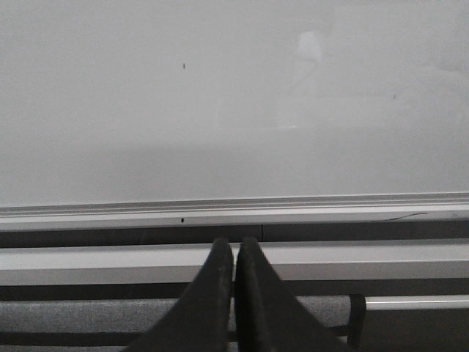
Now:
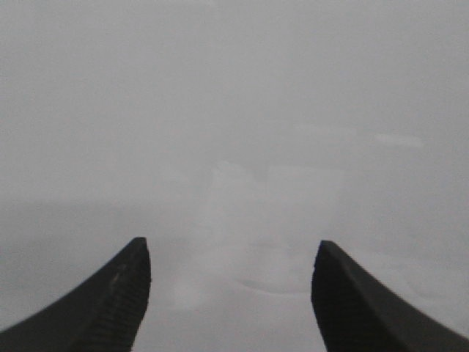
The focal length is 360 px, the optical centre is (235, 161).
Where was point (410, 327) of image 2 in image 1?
on the gripper
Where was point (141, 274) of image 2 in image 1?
on the gripper
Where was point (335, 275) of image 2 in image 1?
on the gripper
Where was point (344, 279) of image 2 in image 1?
on the gripper
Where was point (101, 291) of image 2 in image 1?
on the gripper
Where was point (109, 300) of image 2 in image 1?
on the gripper
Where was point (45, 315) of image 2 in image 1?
on the gripper
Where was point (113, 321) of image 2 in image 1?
on the gripper
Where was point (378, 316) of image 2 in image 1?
on the gripper
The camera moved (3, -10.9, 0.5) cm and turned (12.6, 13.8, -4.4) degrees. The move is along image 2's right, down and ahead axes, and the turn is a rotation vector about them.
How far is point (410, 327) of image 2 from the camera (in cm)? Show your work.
Match in image 1: it moves with the camera, so can't triangulate
Depth by eye ≈ 7.1 cm
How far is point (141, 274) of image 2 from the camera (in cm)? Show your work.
Match in image 1: it moves with the camera, so can't triangulate
Depth by eye ≈ 10.0 cm
